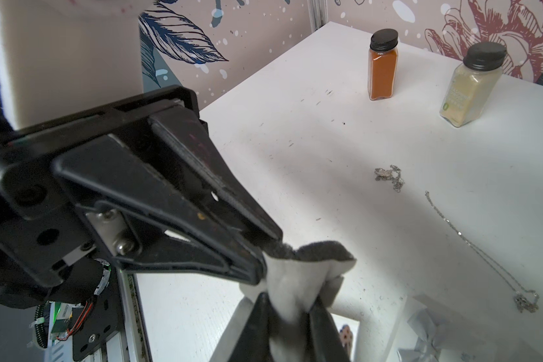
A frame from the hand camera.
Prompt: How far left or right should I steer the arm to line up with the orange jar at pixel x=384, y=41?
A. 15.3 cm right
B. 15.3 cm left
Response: A. 15.3 cm right

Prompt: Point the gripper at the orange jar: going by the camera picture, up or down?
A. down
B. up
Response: B. up

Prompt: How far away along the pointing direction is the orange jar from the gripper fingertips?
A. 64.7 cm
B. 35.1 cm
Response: B. 35.1 cm

